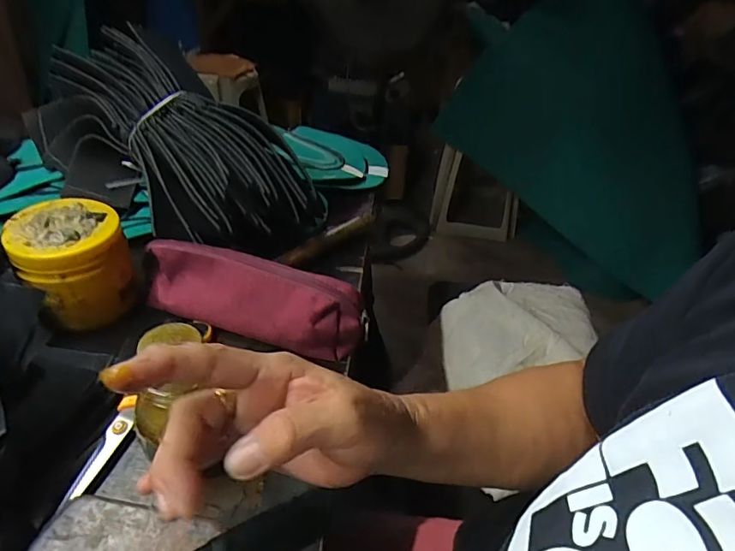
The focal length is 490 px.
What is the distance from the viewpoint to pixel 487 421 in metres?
0.318

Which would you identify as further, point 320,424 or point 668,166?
point 668,166

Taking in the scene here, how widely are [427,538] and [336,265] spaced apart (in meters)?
0.295

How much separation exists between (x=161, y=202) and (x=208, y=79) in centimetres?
144.5

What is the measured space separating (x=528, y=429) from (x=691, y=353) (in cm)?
14.2

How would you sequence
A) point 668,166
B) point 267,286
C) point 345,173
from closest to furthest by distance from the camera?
point 267,286, point 345,173, point 668,166

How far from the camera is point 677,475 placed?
182 mm

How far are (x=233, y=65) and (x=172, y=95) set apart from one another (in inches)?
56.48

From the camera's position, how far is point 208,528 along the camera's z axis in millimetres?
318

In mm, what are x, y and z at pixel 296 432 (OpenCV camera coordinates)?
(-32, 70, 221)

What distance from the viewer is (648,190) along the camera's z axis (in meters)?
1.692

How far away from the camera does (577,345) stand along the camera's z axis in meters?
0.772

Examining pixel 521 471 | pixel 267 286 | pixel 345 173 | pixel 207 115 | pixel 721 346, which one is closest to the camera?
pixel 721 346

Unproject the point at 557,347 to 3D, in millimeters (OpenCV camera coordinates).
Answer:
(285, 109, 738)

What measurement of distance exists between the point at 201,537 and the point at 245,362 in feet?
0.497

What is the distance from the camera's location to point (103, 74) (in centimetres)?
59.5

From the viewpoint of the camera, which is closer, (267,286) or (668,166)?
(267,286)

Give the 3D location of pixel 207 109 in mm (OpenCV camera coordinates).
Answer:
(-183, -190, 565)

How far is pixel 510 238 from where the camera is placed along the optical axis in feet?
6.084

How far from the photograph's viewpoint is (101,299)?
1.497 ft

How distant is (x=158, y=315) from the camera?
0.491m

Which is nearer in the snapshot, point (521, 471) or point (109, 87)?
point (521, 471)

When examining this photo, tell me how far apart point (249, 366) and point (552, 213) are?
1744 millimetres
